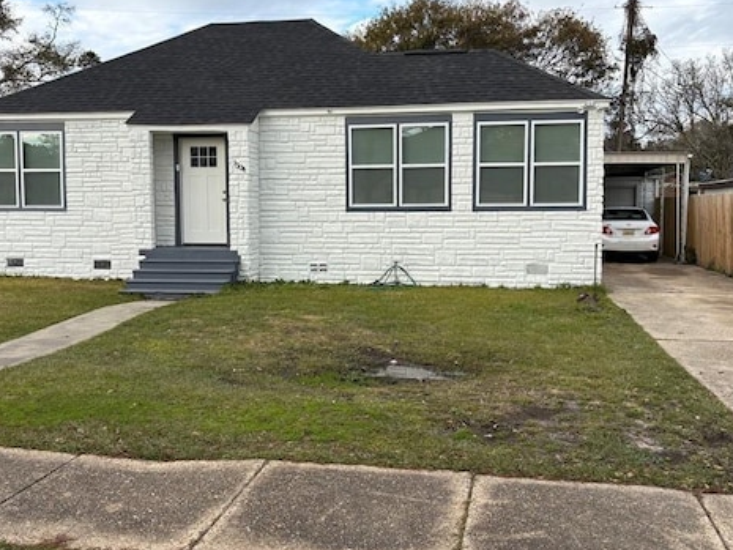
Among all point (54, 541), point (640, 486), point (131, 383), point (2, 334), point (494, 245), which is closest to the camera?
point (54, 541)

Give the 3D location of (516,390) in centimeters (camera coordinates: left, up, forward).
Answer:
(-128, -98, 613)

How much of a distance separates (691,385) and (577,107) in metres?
7.65

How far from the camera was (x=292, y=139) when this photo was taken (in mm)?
13777

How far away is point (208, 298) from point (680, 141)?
31092 millimetres

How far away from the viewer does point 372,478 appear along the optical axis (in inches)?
164

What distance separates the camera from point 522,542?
339 cm

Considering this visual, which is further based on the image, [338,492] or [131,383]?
[131,383]

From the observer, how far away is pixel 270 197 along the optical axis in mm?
13879

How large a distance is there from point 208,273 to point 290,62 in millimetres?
5115

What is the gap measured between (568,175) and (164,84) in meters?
8.30

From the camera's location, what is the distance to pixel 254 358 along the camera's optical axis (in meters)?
7.32

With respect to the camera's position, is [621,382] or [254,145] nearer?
[621,382]

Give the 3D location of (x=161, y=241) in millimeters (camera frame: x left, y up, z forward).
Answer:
(4023, 656, 14059)

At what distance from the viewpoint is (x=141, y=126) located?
43.4 feet

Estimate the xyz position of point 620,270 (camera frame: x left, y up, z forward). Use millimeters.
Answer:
(-6069, 119, 17050)

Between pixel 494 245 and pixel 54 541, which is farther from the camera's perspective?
pixel 494 245

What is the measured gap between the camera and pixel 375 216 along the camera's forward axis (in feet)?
44.6

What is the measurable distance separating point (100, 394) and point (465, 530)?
11.5 feet

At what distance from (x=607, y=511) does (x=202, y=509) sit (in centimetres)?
211

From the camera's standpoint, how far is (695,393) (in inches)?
238

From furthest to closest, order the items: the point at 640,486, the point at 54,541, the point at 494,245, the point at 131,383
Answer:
the point at 494,245 → the point at 131,383 → the point at 640,486 → the point at 54,541

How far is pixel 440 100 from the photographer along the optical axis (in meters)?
13.2
